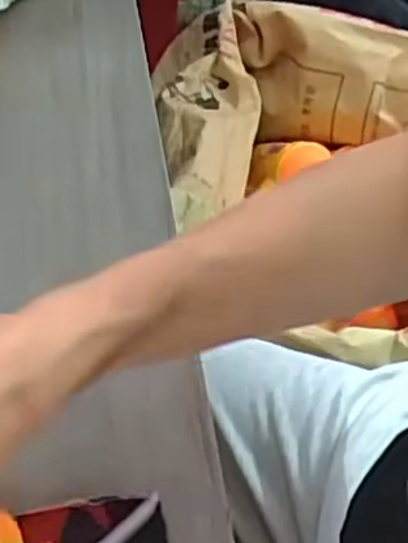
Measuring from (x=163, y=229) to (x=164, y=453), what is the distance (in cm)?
13.5

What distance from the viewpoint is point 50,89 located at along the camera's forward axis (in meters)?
0.496

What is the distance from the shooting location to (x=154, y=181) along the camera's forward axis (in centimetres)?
46.6

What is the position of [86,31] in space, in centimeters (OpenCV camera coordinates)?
(-7.7, -15.7, 52.7)

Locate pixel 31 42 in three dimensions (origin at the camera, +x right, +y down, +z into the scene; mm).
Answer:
(-111, -148, 516)

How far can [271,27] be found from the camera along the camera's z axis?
79.5 centimetres

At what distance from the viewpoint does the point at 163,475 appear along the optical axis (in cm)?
36.6

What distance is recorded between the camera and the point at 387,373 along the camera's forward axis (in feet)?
1.823

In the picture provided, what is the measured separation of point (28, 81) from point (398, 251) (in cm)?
26.3

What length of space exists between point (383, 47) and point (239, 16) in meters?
0.138

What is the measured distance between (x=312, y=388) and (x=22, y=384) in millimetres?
306

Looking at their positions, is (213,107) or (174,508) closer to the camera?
(174,508)

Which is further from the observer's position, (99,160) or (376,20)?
(376,20)

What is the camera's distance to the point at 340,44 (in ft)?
2.533

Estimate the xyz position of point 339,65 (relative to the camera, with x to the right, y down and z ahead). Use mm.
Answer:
(124, -191, 773)

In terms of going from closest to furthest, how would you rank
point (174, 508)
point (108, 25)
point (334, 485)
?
1. point (174, 508)
2. point (334, 485)
3. point (108, 25)

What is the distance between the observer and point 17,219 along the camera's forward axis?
0.457 meters

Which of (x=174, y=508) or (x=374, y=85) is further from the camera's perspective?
(x=374, y=85)

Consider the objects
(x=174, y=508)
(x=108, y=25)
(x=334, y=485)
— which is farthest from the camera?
(x=108, y=25)

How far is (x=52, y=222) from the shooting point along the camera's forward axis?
1.508 ft

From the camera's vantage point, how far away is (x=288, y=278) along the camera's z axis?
0.337m

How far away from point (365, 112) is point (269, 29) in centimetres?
12.3

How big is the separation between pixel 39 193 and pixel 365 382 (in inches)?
9.70
